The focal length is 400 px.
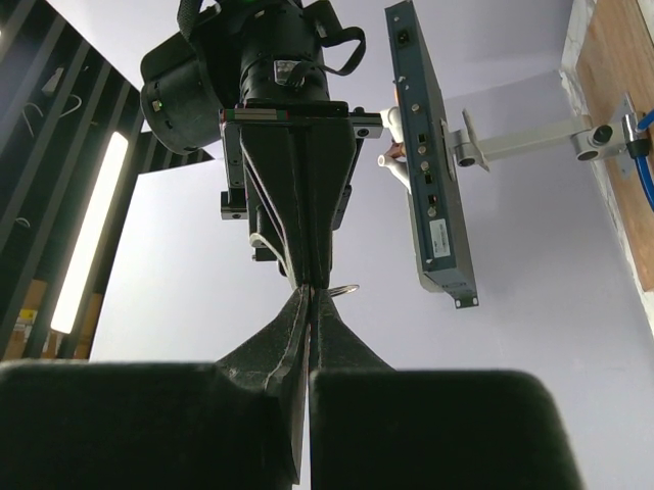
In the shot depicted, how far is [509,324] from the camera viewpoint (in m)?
0.744

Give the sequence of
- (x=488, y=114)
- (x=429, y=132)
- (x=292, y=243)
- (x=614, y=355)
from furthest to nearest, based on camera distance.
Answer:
(x=488, y=114)
(x=614, y=355)
(x=429, y=132)
(x=292, y=243)

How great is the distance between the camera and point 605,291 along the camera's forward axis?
2.343ft

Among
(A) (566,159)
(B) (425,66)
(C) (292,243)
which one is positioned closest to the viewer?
(C) (292,243)

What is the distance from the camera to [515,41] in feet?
2.815

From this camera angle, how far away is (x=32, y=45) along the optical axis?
3.360 metres

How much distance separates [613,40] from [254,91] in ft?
2.085

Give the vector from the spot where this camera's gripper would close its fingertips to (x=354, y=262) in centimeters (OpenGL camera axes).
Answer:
(6.0, -1.0, -74.1)

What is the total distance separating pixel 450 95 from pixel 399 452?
1.079 meters

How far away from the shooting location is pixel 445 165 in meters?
0.580

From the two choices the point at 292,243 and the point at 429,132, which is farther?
the point at 429,132

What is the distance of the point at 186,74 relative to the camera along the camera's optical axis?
0.867 ft

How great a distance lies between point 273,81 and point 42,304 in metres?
3.925

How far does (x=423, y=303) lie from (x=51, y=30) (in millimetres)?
4319

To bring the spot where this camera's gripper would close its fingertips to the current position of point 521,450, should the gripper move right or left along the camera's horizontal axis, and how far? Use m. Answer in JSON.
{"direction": "right", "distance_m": 0.021}

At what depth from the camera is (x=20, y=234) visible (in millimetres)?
3280

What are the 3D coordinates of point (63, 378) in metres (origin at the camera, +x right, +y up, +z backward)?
(-0.023, -0.011, -0.034)

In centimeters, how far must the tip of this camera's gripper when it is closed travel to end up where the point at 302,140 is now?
7.7

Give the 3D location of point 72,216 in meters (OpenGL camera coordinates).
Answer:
(-2.299, 0.294, -3.537)

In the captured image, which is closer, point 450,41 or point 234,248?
point 450,41

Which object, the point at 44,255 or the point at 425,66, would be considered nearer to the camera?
the point at 425,66

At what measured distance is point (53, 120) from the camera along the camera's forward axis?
3.449 meters

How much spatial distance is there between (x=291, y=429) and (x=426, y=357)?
2.463 feet

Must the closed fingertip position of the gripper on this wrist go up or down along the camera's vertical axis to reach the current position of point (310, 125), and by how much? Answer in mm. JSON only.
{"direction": "up", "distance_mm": 76}

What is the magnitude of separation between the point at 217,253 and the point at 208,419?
0.996m

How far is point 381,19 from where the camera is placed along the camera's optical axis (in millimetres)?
815

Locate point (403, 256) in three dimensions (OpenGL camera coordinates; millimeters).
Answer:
(157, -15, -858)
